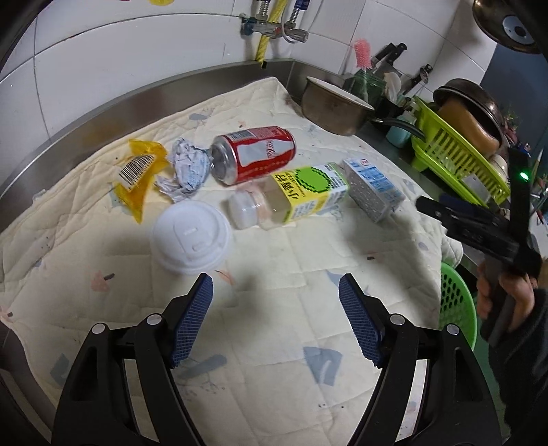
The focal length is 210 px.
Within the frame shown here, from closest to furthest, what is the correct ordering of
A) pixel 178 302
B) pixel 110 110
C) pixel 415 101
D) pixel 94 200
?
1. pixel 178 302
2. pixel 110 110
3. pixel 94 200
4. pixel 415 101

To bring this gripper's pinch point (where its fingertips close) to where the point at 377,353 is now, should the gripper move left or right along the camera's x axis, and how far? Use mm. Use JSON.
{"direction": "right", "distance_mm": 39}

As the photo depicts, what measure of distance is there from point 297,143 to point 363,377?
388mm

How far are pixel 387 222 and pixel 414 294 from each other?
12.7 centimetres

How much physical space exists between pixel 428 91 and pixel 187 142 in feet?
2.738

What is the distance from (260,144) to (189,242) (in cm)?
14.5

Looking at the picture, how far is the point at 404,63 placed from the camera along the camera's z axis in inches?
19.83

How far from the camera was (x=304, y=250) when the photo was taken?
0.245 meters

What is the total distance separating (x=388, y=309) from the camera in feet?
0.718

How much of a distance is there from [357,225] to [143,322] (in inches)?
11.21

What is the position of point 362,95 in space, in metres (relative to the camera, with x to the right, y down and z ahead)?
(0.269, -0.392, 0.536)

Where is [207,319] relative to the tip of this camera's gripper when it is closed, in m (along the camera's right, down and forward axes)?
(-0.063, 0.056, 0.043)

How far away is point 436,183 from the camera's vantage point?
19.77 inches

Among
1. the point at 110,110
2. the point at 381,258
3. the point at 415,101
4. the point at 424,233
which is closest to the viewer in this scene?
the point at 110,110

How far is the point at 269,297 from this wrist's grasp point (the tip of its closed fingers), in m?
0.083

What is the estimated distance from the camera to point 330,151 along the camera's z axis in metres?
0.399

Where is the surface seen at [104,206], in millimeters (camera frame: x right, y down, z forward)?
(-218, -19, 203)

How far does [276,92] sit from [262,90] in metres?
0.067

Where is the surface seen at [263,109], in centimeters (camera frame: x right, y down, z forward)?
(-3.0, -25.8, 44.1)

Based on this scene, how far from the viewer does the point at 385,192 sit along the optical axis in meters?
0.287

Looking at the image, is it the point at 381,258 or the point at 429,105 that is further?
the point at 429,105

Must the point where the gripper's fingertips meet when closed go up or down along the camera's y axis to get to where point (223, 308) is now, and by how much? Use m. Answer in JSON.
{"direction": "down", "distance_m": 0.047}

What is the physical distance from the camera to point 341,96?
0.375 m

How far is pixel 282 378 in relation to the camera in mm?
154

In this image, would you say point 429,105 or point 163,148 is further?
point 429,105

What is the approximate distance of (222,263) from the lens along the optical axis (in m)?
0.211
